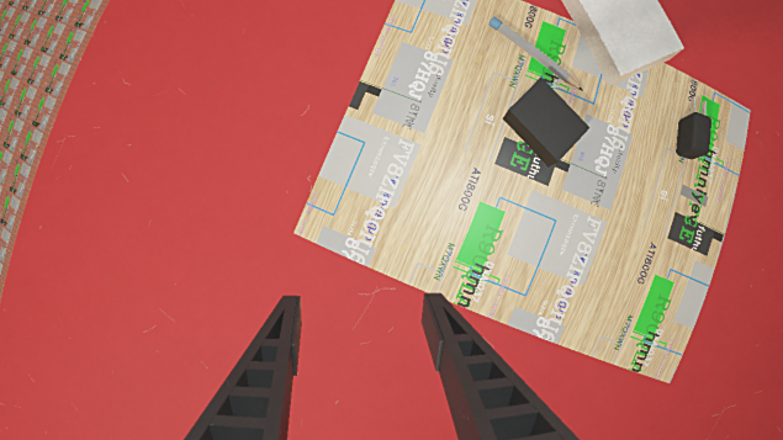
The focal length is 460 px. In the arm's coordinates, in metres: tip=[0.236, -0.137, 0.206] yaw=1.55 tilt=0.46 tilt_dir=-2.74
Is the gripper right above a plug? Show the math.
Plug: pixel (694, 133)
Going straight down, the gripper lands at: (398, 264)
Gap right in the image ≈ 0.264 m
Gap up in the image ≈ 0.097 m
Image right, in the arm's axes = (cos(yaw), sin(yaw)) = (cos(1.55), sin(1.55)) = (0.021, 1.000)
Image up, in the arm's axes = (-sin(yaw), cos(yaw)) = (-1.000, 0.021)
Move = gap right · image right + gap up · image up = 0.264 · (0.021, 1.000) + 0.097 · (-1.000, 0.021) = (-0.091, 0.266) m
Target = tip + move = (0.236, -0.137) + (-0.091, 0.266) = (0.145, 0.129) m
Length of the move = √((-0.091)² + 0.266²) = 0.281 m
Lined up (within 0.02 m)? 0.281 ≥ 0.02, so no
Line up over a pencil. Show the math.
Pencil: pixel (533, 52)
Going straight down, the gripper lands at: (398, 264)
Gap right in the image ≈ 0.125 m
Gap up in the image ≈ 0.178 m
Image right, in the arm's axes = (cos(yaw), sin(yaw)) = (cos(1.55), sin(1.55)) = (0.021, 1.000)
Image up, in the arm's axes = (-sin(yaw), cos(yaw)) = (-1.000, 0.021)
Move = gap right · image right + gap up · image up = 0.125 · (0.021, 1.000) + 0.178 · (-1.000, 0.021) = (-0.175, 0.129) m
Target = tip + move = (0.236, -0.137) + (-0.175, 0.129) = (0.061, -0.008) m
Length of the move = √((-0.175)² + 0.129²) = 0.217 m
Already lined up (within 0.02 m)? 0.217 ≥ 0.02, so no
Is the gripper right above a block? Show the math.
Block: pixel (545, 122)
Going straight down, the gripper lands at: (398, 264)
Gap right in the image ≈ 0.122 m
Gap up in the image ≈ 0.109 m
Image right, in the arm's axes = (cos(yaw), sin(yaw)) = (cos(1.55), sin(1.55)) = (0.021, 1.000)
Image up, in the arm's axes = (-sin(yaw), cos(yaw)) = (-1.000, 0.021)
Move = gap right · image right + gap up · image up = 0.122 · (0.021, 1.000) + 0.109 · (-1.000, 0.021) = (-0.106, 0.124) m
Target = tip + move = (0.236, -0.137) + (-0.106, 0.124) = (0.130, -0.013) m
Length of the move = √((-0.106)² + 0.124²) = 0.163 m
Lined up (within 0.02 m)? 0.163 ≥ 0.02, so no
